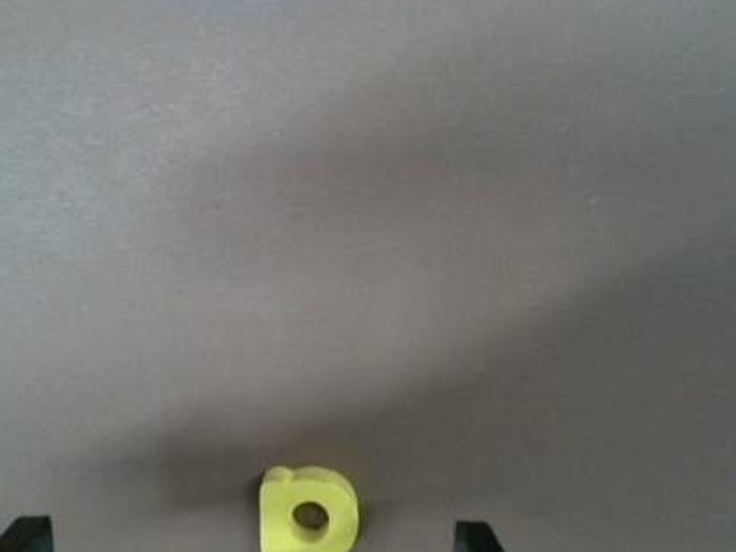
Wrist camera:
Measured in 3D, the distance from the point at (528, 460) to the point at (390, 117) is 94 mm.
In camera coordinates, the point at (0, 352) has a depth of 168 mm.
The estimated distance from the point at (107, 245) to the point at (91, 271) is 8 mm.
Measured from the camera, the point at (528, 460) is 180 mm away.
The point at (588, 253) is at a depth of 170 mm.
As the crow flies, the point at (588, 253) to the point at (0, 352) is 149 mm.
